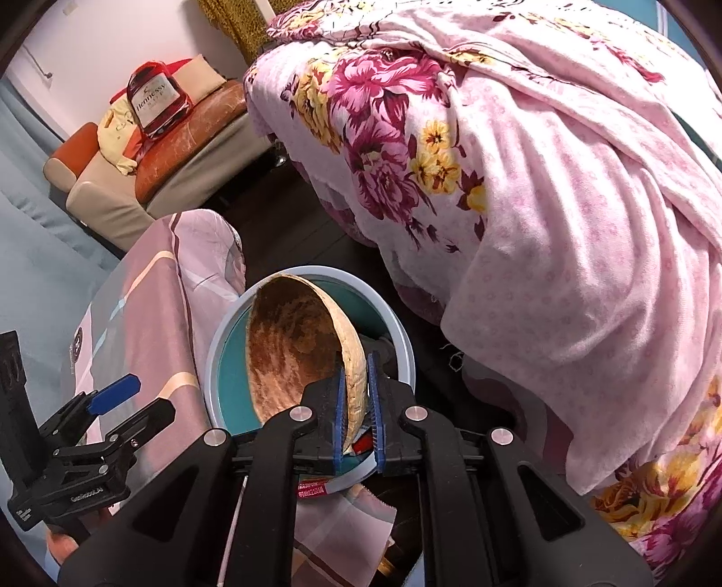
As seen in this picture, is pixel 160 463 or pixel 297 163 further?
pixel 297 163

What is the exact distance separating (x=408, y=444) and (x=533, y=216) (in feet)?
0.42

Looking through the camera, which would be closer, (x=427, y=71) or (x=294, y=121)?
(x=427, y=71)

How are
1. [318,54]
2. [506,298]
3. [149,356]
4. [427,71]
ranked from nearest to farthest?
[506,298], [427,71], [149,356], [318,54]

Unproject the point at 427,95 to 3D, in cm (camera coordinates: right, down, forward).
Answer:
(5.4, -15.0, 16.8)

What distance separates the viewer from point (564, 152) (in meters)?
0.11

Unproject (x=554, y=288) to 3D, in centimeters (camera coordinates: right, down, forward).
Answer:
(10.6, -0.2, 12.1)

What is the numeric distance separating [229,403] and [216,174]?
1.01 metres

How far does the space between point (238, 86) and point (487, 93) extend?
49.63 inches

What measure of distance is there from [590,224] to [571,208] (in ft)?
0.04

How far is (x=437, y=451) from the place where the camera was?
60mm

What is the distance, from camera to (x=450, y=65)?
16.3cm

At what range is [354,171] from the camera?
26.9cm

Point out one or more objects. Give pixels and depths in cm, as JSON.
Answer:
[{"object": "brown half coconut shell", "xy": [294, 347], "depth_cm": 16.2}]

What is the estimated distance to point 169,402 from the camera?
13.5cm

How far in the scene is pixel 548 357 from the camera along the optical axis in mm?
136

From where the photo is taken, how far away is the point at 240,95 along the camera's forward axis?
2.734 feet

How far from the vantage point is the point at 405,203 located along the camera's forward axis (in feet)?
0.73
